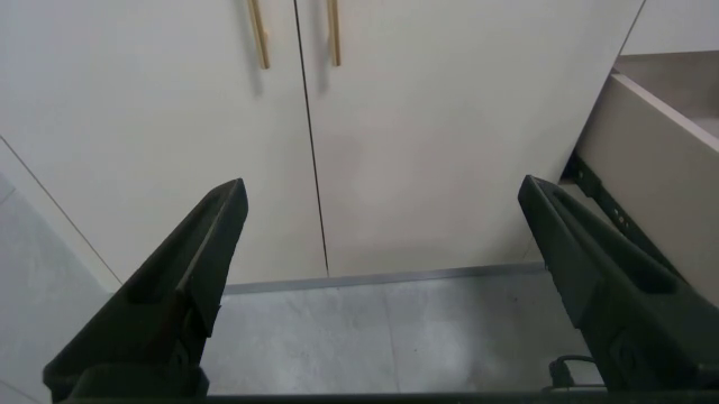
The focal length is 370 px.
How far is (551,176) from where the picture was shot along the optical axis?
0.609 metres

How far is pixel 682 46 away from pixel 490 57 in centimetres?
26.1

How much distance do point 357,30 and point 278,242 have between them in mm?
381

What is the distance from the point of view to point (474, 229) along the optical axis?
684 millimetres

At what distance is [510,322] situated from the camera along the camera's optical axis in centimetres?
78.4

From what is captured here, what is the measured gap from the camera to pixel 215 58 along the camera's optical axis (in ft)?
1.382

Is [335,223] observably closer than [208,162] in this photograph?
No

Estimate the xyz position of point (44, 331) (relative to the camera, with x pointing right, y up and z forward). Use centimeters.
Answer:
(-48.0, -19.5, 56.0)

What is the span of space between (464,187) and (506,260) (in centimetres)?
25.0

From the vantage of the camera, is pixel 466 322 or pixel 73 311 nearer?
pixel 73 311

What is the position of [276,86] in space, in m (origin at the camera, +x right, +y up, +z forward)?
(-0.098, 0.146, 0.453)

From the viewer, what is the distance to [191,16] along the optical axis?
1.273 ft

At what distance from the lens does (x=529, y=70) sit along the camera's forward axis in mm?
473

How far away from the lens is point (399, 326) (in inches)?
30.39

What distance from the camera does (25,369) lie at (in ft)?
1.732

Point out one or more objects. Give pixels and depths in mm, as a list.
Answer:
- cabinet doors (451, 124): 518 mm
- floor (370, 337): 755 mm

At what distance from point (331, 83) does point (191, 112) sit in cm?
18.2
